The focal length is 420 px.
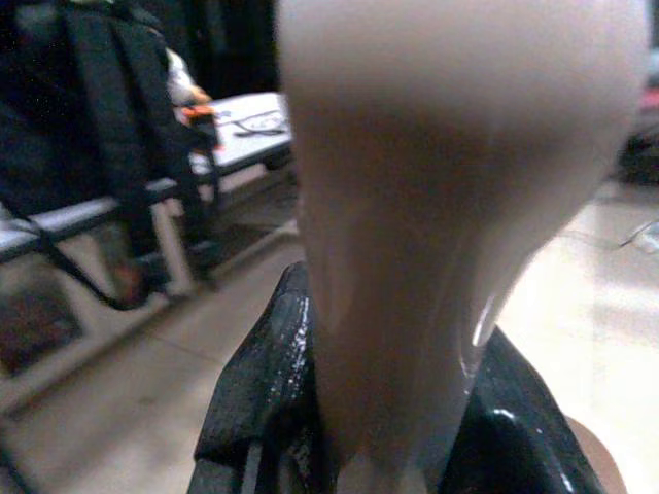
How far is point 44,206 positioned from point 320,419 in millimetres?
598

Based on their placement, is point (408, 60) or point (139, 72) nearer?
point (408, 60)

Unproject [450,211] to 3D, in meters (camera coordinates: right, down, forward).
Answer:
(0.015, -0.004, 0.053)

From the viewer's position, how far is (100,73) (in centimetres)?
46.9

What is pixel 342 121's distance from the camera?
5.3 centimetres

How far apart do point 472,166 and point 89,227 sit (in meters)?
0.600

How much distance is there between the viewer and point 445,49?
51 millimetres

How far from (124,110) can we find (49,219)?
166mm

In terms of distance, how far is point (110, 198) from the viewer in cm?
56.6

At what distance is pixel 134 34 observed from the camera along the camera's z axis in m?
0.501

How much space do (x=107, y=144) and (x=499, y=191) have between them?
1.692 feet

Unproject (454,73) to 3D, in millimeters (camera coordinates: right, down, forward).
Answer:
(15, -22, 52)

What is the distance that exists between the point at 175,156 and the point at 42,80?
0.523 ft

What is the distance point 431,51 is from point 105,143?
0.510 m

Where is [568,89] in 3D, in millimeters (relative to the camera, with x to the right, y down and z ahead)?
(30, -20, 53)

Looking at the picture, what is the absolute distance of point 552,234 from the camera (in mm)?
63

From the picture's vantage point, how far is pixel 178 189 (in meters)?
0.551

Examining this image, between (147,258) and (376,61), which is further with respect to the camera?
(147,258)

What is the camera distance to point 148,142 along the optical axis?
20.81 inches

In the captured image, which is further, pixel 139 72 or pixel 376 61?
pixel 139 72

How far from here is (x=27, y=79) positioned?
1.558 ft
